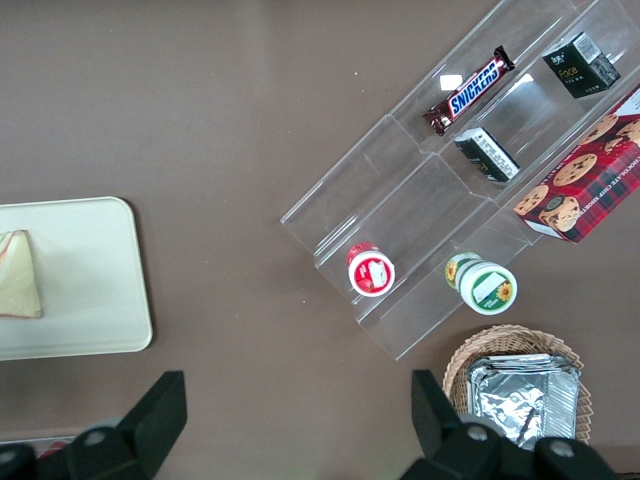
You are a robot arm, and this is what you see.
How far into the scene is the tray at pixel (x=91, y=290), counting from the camera?
(A) 64.7 centimeters (B) 33.8 centimeters
Answer: (A) 64.7 centimeters
depth of the spot at pixel (x=514, y=391)
(A) 13.3 centimeters (B) 60.4 centimeters (C) 6.2 centimeters (D) 28.3 centimeters
Answer: (B) 60.4 centimeters
Tell me how far into the scene the stepped stand at pixel (x=450, y=200) sits, measured from the camera.
(A) 29.6 centimeters (B) 61.2 centimeters (C) 126.6 centimeters
Answer: (B) 61.2 centimeters
How far do you reckon the tray at pixel (x=91, y=290) is from the stepped stand at pixel (x=450, y=200)?
(A) 19.1 centimeters (B) 59.0 centimeters (C) 10.8 centimeters (D) 33.6 centimeters
Answer: (B) 59.0 centimeters
